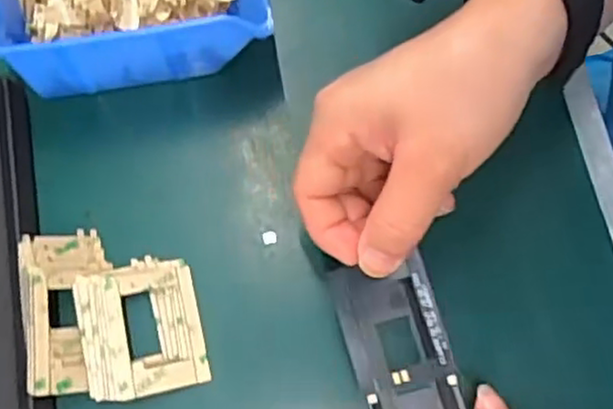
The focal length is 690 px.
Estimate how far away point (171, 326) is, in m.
0.305
